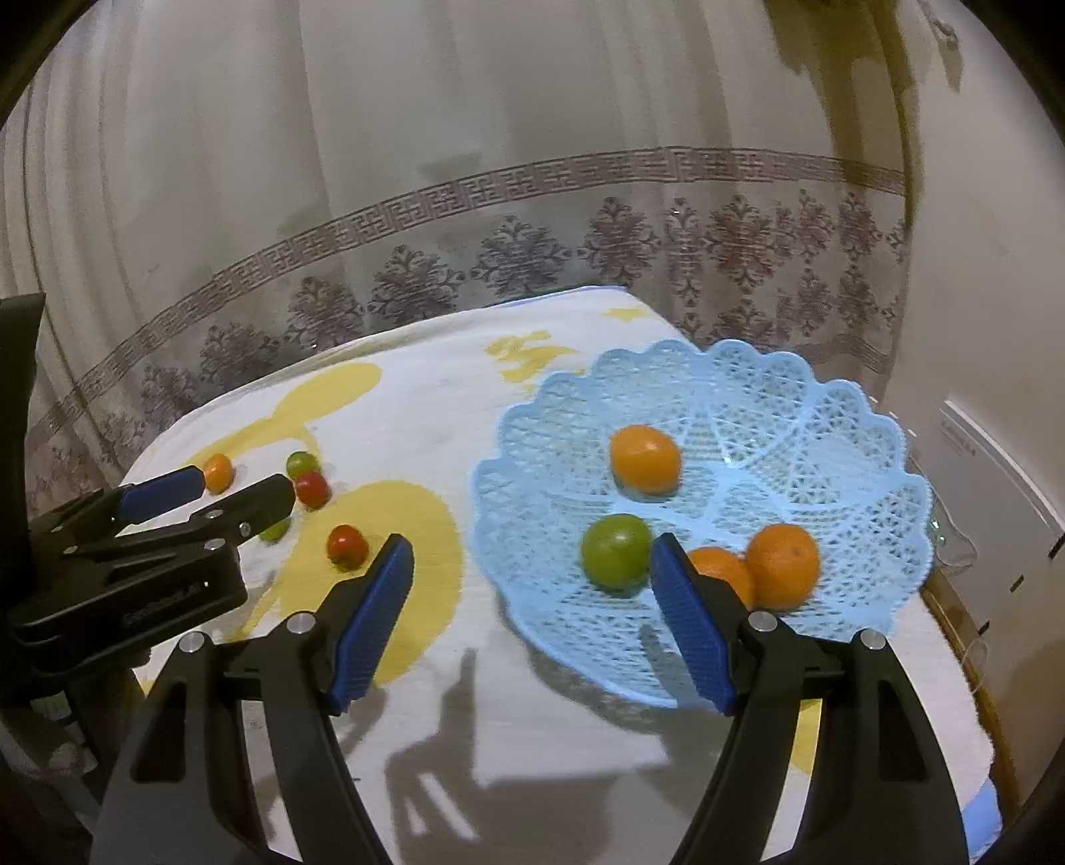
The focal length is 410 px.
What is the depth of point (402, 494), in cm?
27.8
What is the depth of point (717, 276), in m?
0.54
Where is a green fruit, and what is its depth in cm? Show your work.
Position in the image: (616, 545)
Endpoints: (609, 590), (621, 514)
Apparent span = √((621 − 609)² + (590 − 514)²) = 77 px
True span ≈ 3.5 cm
Depth = focal length × true span / apparent span = 410 × 3.5 / 77 = 18.6 cm
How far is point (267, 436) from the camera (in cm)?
38.9
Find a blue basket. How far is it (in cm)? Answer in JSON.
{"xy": [774, 446], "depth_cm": 21.5}
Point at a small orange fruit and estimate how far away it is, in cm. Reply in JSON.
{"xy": [715, 563], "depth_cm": 14.2}
